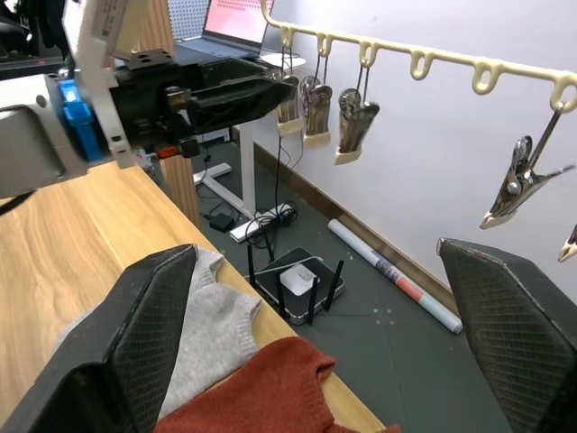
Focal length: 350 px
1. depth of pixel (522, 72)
16.4 centimeters
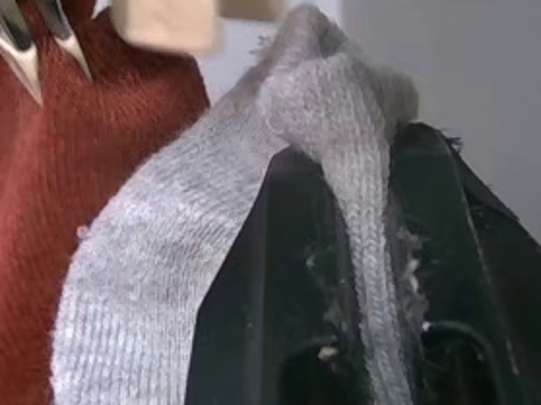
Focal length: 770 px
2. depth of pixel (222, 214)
10.5 centimeters
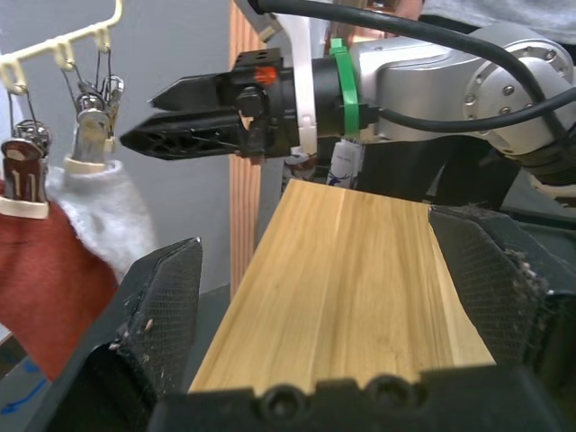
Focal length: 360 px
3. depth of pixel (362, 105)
19.9 centimeters
